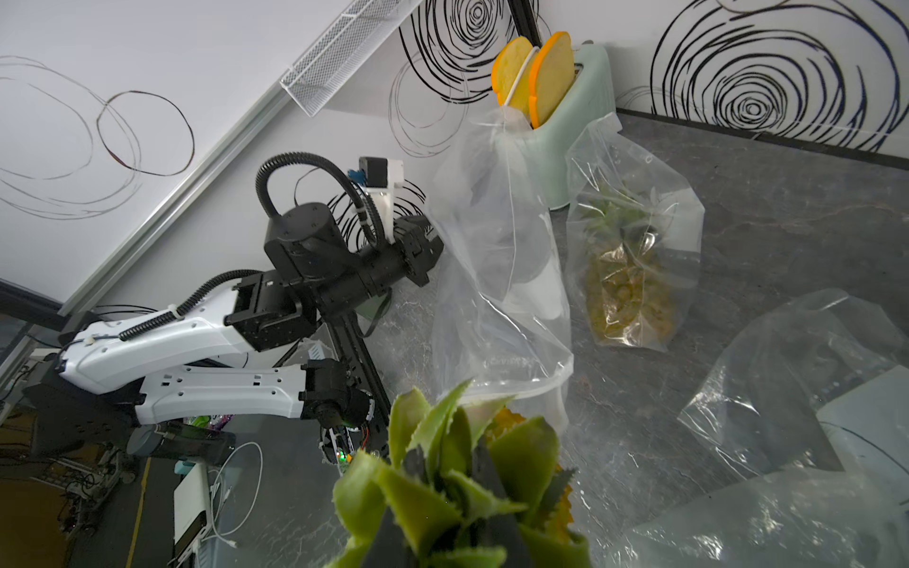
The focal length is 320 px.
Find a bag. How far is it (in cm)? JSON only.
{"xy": [636, 214], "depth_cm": 38.1}
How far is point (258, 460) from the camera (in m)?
0.687
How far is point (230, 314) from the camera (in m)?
0.339
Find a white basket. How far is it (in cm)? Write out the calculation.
Location: (367, 22)
Edge pixels: (330, 25), (366, 59)
Size in the image = √((366 − 330)² + (59 − 25)²) = 50 px
Real size ≈ 8.1 cm
Distance = focal length × real size ÷ size in the image = 320 × 8.1 ÷ 50 = 51.8 cm
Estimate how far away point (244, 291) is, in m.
0.365
